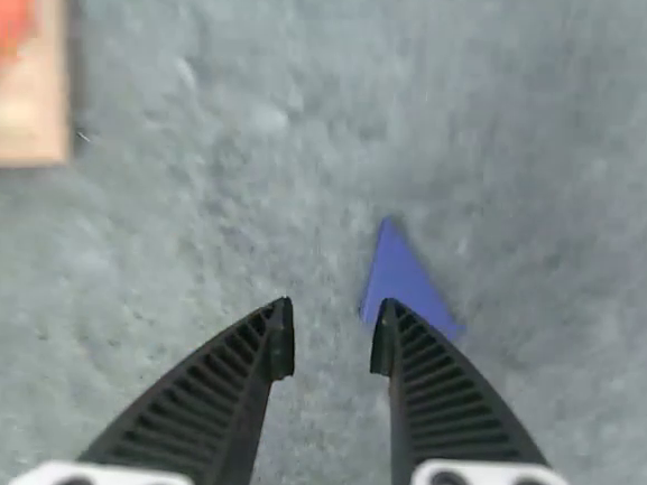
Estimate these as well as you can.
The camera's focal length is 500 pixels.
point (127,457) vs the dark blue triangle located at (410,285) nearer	Point (127,457).
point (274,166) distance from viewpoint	8.6 inches.
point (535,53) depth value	8.9 inches.
